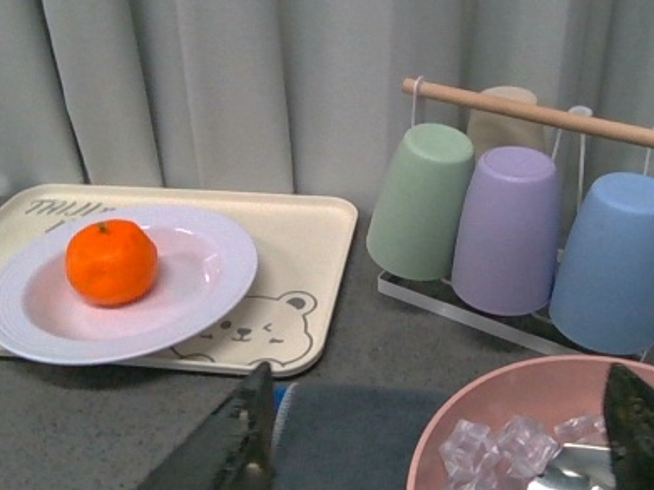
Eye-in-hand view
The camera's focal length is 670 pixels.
Q: Taking horizontal pixel position as a number rising toward the right, does the wooden handle score lower than the orange located at (x=112, y=260)?
A: no
Q: Looking from the camera, should the label 'the orange located at (x=112, y=260) is on the right of the wooden handle' be rejected?
A: yes
Q: Scanning the photo bottom row first and moving up, which gets encountered earlier, the orange located at (x=112, y=260) or the wooden handle?
A: the orange
